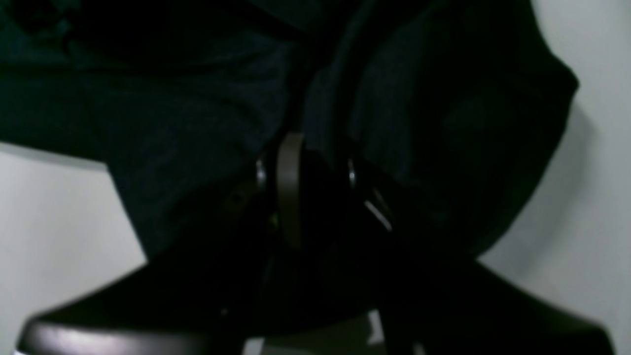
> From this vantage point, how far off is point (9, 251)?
About 14.1 centimeters.
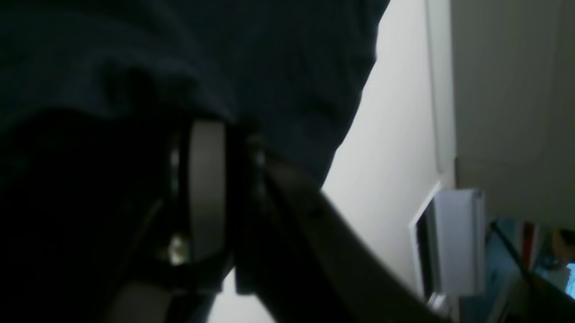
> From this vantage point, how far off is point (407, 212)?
About 51.0 centimeters.
